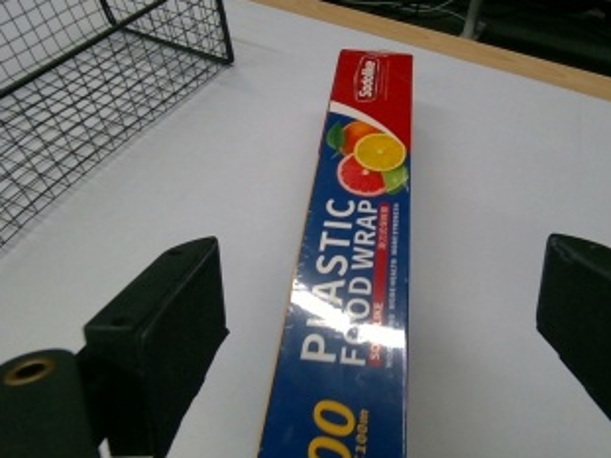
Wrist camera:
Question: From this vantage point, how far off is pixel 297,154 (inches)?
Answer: About 12.5 in from the camera.

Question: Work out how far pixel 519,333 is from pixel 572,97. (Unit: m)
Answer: Close to 0.234 m.

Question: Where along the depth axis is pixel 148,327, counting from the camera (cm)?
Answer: The depth is 6.6 cm.

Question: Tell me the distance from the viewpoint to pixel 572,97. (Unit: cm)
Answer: Estimated at 34.2 cm.

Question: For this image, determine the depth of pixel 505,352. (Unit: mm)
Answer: That's 219 mm.

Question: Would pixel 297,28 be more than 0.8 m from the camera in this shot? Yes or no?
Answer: No

